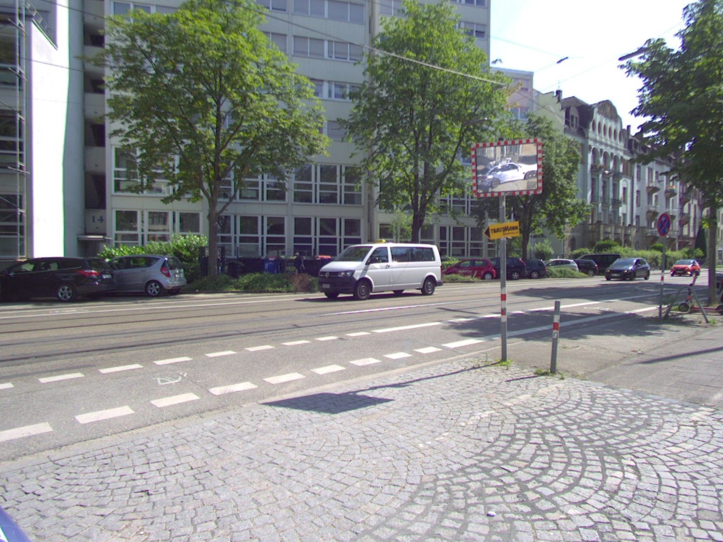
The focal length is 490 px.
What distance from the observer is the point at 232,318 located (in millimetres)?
12442

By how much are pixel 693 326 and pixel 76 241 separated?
98.5ft

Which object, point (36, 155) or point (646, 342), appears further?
point (36, 155)

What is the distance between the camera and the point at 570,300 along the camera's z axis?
1807 cm

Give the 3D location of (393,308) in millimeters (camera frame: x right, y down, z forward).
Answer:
(994, 1107, 15018)

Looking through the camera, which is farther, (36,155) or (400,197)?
(400,197)

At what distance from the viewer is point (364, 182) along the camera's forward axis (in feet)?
116

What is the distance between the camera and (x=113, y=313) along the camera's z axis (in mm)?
13591

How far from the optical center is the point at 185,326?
10.8 m

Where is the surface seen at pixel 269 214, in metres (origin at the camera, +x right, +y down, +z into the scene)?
(-6.35, -3.79, 33.62)

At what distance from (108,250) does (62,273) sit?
1422 centimetres

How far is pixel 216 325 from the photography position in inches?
433

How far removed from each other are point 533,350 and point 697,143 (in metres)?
8.95

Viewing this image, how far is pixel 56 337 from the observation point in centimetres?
935

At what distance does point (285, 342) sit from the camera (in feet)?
29.0

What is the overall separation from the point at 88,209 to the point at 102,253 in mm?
8014

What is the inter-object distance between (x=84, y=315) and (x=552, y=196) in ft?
40.5

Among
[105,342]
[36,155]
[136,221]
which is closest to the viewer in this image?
[105,342]

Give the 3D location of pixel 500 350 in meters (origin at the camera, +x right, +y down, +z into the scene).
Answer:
(2.48, 1.37, 8.66)

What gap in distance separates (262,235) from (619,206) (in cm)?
4907

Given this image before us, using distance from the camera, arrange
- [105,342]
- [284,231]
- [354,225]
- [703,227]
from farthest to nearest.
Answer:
[354,225], [284,231], [703,227], [105,342]

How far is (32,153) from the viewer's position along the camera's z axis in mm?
22333

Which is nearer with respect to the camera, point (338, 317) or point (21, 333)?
point (21, 333)
